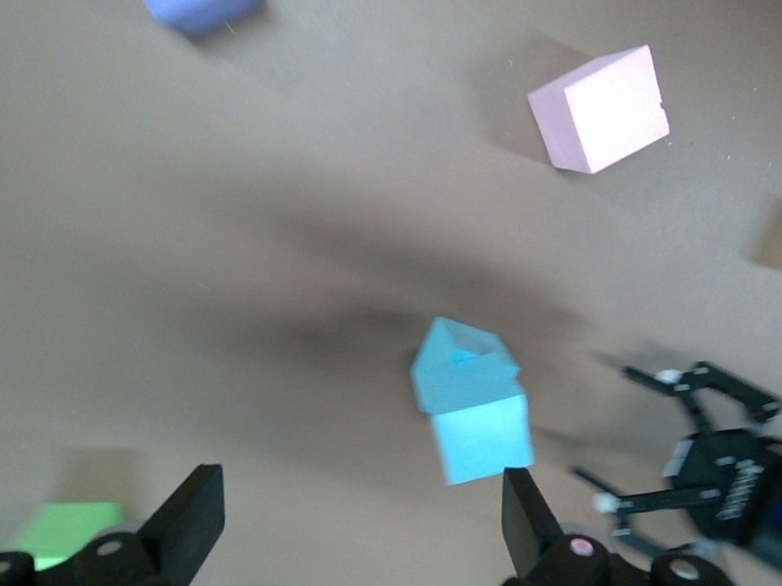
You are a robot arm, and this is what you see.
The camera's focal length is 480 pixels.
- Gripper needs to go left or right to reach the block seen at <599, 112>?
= right
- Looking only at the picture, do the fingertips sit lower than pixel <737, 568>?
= no
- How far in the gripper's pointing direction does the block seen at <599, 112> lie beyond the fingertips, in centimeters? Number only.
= 16.1
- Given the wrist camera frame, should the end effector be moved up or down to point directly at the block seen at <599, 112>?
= up
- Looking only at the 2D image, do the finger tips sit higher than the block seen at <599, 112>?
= no
